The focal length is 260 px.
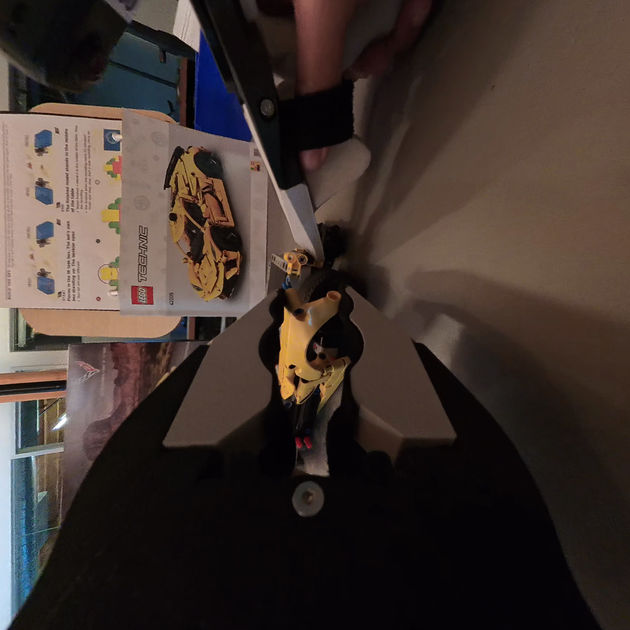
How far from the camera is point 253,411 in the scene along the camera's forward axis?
0.070m

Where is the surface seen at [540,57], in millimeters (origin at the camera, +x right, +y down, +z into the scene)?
(82, -94, 96)

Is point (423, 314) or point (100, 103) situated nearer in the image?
point (423, 314)

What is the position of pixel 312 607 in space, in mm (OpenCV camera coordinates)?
(0, 42, 38)

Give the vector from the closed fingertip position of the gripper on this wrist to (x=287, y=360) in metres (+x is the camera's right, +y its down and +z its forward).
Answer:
(-0.017, 0.043, 0.012)

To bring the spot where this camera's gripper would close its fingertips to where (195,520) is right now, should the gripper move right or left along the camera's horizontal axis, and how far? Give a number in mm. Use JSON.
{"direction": "left", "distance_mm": 21}

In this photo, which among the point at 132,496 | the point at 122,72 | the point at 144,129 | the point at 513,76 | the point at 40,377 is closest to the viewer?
the point at 132,496

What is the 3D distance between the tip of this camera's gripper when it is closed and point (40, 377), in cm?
219.0

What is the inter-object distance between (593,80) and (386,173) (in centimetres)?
9.7

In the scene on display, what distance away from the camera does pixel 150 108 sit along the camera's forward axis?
3.316 metres

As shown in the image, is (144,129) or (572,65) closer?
(572,65)

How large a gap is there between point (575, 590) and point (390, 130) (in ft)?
0.666

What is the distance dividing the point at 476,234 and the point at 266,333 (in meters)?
0.101

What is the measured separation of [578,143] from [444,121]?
0.065 metres

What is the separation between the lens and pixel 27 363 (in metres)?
2.896

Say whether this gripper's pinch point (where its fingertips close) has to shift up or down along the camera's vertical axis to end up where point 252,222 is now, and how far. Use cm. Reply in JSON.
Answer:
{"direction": "up", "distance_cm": 12.8}

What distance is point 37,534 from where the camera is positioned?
127.44 inches

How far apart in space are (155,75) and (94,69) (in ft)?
15.284

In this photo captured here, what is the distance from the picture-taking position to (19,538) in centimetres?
302.2

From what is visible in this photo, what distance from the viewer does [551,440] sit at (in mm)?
91

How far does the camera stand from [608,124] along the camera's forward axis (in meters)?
0.081

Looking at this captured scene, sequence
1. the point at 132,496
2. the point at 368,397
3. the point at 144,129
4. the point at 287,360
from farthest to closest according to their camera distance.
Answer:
the point at 144,129 → the point at 287,360 → the point at 368,397 → the point at 132,496

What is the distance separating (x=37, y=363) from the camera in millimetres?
2943

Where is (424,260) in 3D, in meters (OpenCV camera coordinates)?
(0.059, -0.029, 0.142)

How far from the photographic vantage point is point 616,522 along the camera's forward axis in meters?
0.077

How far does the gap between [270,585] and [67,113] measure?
1.969ft
